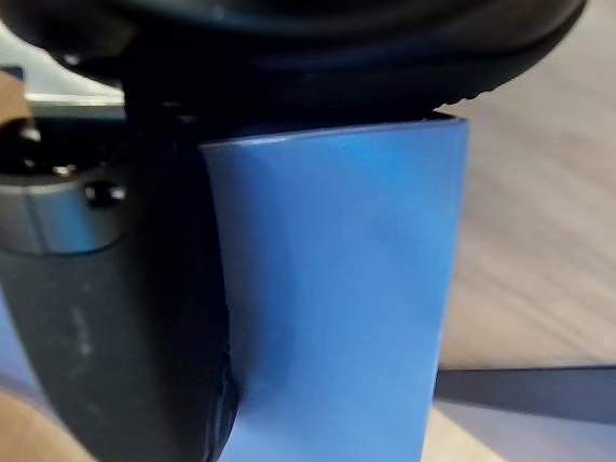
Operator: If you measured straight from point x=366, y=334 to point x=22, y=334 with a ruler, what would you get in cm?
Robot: 6.7cm
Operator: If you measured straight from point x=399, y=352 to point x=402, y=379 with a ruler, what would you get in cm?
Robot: 1.0cm
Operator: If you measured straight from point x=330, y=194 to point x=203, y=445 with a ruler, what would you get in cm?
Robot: 6.1cm
